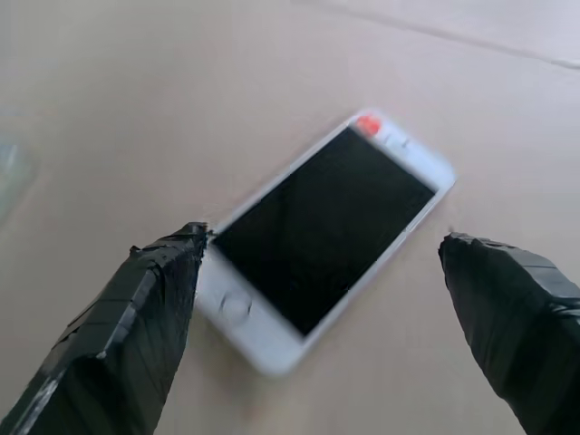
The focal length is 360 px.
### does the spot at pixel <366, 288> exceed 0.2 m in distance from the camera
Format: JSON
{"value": false}

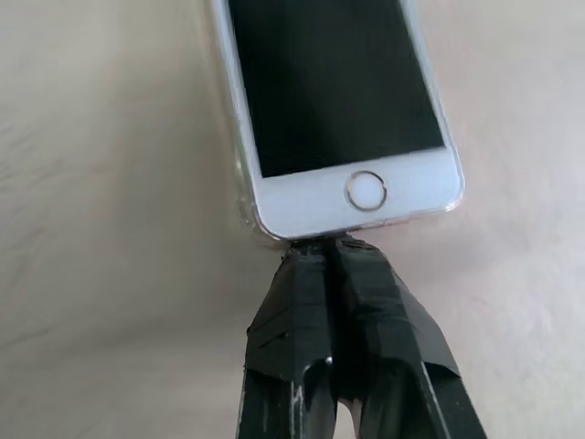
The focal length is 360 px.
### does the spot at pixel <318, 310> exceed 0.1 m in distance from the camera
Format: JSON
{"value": false}

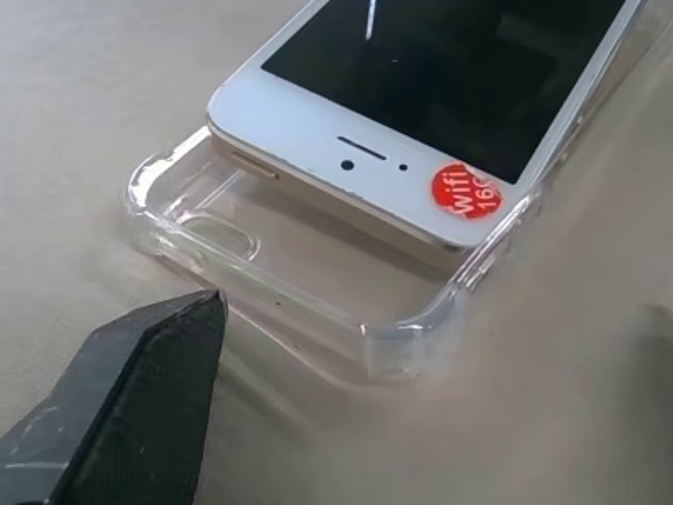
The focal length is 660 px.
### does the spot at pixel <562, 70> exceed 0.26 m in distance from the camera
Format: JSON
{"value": false}

